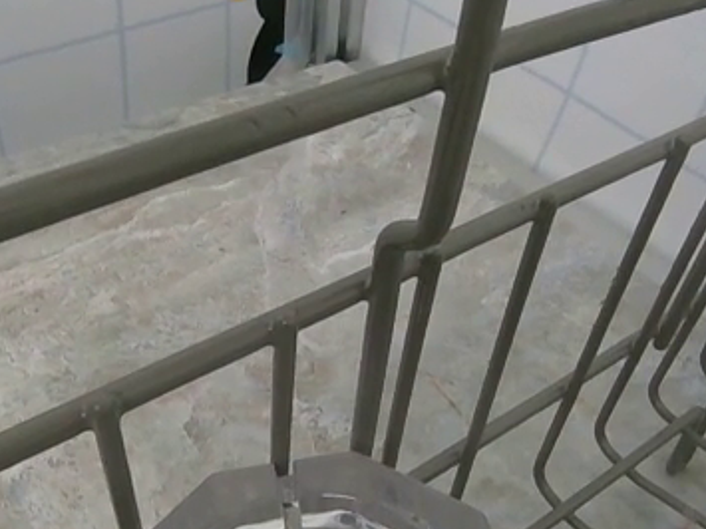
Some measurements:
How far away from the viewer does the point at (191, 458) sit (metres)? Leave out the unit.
0.283

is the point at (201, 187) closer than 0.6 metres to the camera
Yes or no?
yes

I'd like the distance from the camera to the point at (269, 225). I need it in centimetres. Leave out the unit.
38.8

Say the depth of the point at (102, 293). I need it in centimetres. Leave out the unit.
34.2

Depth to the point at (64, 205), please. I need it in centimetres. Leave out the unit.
7.1

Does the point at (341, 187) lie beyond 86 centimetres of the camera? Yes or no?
no

